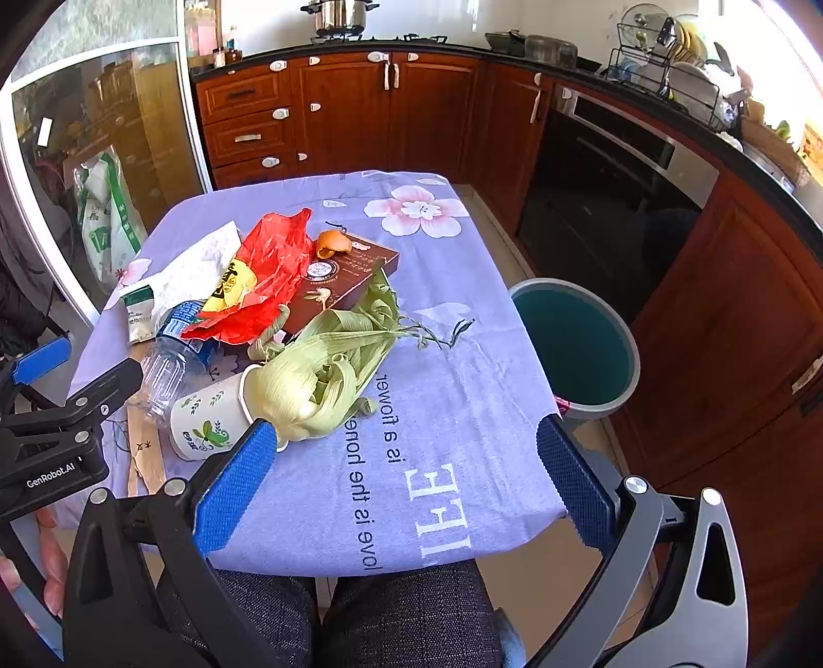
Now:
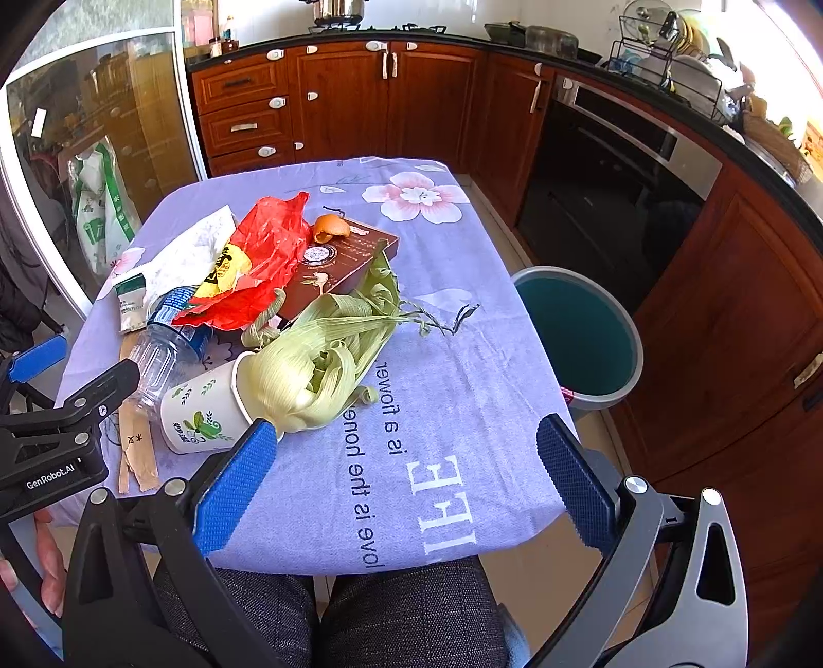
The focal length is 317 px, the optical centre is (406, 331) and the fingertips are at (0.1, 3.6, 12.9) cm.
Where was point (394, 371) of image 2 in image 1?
[393, 383]
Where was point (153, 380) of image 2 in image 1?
[163, 390]
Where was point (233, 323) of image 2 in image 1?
[239, 337]
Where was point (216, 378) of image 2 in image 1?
[224, 390]
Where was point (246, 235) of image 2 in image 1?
[251, 251]
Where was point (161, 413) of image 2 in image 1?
[170, 422]
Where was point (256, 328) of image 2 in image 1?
[262, 342]
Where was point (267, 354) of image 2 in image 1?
[272, 367]
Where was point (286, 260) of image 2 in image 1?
[290, 276]
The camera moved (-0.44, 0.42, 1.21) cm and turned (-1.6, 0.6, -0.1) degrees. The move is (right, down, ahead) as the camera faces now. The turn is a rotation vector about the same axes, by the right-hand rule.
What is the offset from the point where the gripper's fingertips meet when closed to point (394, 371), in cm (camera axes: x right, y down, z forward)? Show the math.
Match in image 1: (393, 383)
Lens distortion: small
Without the rotation = (393, 383) rotated by (1.6, -0.6, 0.1) degrees = (390, 374)
Shift in x = 390 - 394 = -4 px, too small to triangulate
Depth: about 26.9 cm
Right of the camera = (x - centre x) * depth / focal length = (394 - 406) * 26.9 / 317 = -1.0 cm
Down from the camera = (y - centre y) * depth / focal length = (371 - 331) * 26.9 / 317 = 3.4 cm
From the fingertips = (right, down, depth) - fingertips = (-1.0, 3.4, 26.9) - (0.1, 3.6, 12.9) = (-1.1, -0.2, 14.0) cm
Between the fingers? no
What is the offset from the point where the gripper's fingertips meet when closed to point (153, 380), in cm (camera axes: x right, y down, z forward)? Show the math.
Match in image 1: (163, 390)
Lens distortion: too large to triangulate
Depth: about 18.5 cm
Right of the camera: about -19.6 cm
Down from the camera: about 3.8 cm
From the fingertips = (right, down, depth) - fingertips = (-19.6, 3.8, 18.5) - (0.1, 3.6, 12.9) = (-19.7, 0.2, 5.6) cm
Between the fingers? no
